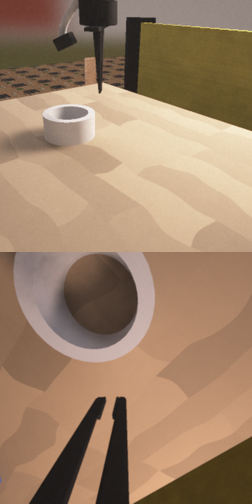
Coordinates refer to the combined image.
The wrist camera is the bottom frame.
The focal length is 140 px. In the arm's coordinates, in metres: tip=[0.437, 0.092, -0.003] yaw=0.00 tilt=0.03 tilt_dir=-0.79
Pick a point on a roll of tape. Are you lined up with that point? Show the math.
Roll of tape: at (47, 279)
Where the gripper would land: (123, 351)
Gap right in the picture ≈ -0.053 m
Gap up in the picture ≈ 0.075 m
Picture right, in the arm's axes = (cos(yaw), sin(yaw)) = (cos(0.00), sin(0.00)) = (1.000, 0.000)
Picture up, in the arm's axes = (-sin(yaw), cos(yaw)) = (0.000, 1.000)
Move = gap right · picture right + gap up · picture up = -0.053 · (1.000, 0.000) + 0.075 · (0.000, 1.000) = (-0.053, 0.075) m
Target = tip + move = (0.437, 0.092) + (-0.053, 0.075) = (0.384, 0.167) m
Distance to move = √((-0.053)² + 0.075²) = 0.092 m
Lined up (within 0.02 m)? 0.092 ≥ 0.02, so no
